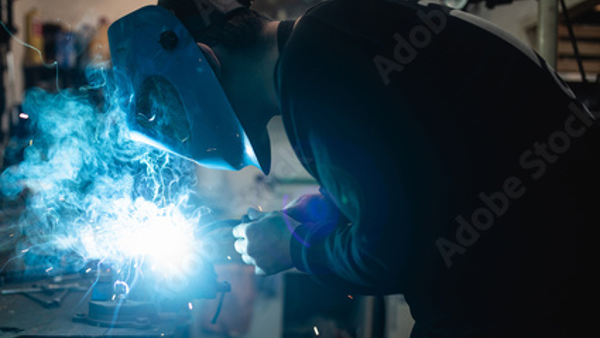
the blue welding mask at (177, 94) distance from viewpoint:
92.8 centimetres.
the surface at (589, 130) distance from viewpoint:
76.8 centimetres.
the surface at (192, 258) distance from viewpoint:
105.0 centimetres.
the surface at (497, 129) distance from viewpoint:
73.3 centimetres.
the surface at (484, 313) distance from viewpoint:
75.4 centimetres.
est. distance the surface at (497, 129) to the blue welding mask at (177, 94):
46.0 centimetres.
